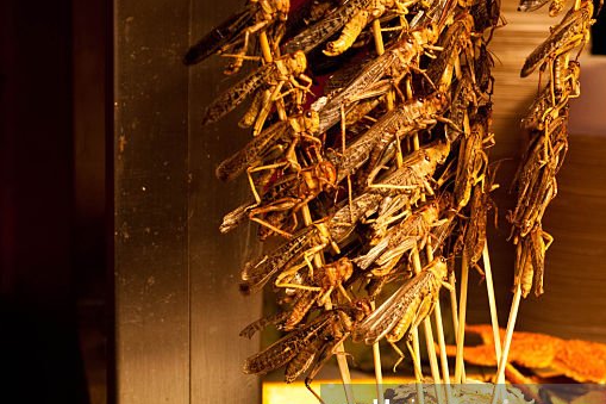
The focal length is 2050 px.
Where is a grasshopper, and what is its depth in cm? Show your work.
Pixel: (307, 345)
Opposite edges: (249, 374), (370, 305)
Size in the image = sqrt((370 - 249)^2 + (374 - 305)^2) = 139 px
Actual size ≈ 6.8 cm
Depth = focal length * actual size / size in the image = 2050 * 6.8 / 139 = 100.3 cm
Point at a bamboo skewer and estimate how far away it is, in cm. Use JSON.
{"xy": [517, 275], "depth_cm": 102.1}
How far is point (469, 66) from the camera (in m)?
0.992
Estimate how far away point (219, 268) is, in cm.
112.7
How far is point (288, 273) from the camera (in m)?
0.974
